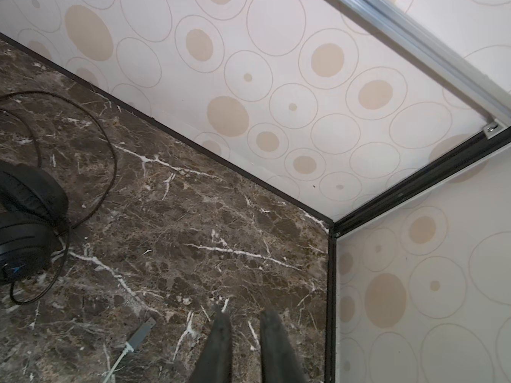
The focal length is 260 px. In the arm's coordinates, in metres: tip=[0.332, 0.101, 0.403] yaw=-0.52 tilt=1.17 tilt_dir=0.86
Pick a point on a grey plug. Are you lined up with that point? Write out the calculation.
Grey plug: pixel (141, 333)
Going straight down, the gripper lands at: (133, 372)
Error right in the image ~ 0.000 m
Error up in the image ~ 0.046 m
Image right, in the arm's axes = (cos(yaw), sin(yaw)) = (cos(-0.52), sin(-0.52)) = (0.868, -0.497)
Image up, in the arm's axes = (-sin(yaw), cos(yaw)) = (0.497, 0.868)
Move = error right * image right + error up * image up = 0.000 * (0.868, -0.497) + 0.046 * (0.497, 0.868) = (0.023, 0.040) m
Target = tip + move = (0.332, 0.101) + (0.023, 0.040) = (0.355, 0.141) m
Length of the move = sqrt(0.023**2 + 0.040**2) = 0.046 m
Lined up (within 0.02 m)? 0.046 >= 0.02, so no
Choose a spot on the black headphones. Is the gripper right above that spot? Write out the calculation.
Black headphones: pixel (0, 247)
Going straight down, the gripper lands at: (133, 372)
Error right in the image ~ -0.187 m
Error up in the image ~ 0.107 m
Image right, in the arm's axes = (cos(yaw), sin(yaw)) = (cos(-0.52), sin(-0.52)) = (0.868, -0.497)
Image up, in the arm's axes = (-sin(yaw), cos(yaw)) = (0.497, 0.868)
Move = error right * image right + error up * image up = -0.187 * (0.868, -0.497) + 0.107 * (0.497, 0.868) = (-0.109, 0.186) m
Target = tip + move = (0.332, 0.101) + (-0.109, 0.186) = (0.223, 0.287) m
Length of the move = sqrt((-0.109)**2 + 0.186**2) = 0.216 m
Lined up (within 0.02 m)? 0.216 >= 0.02, so no
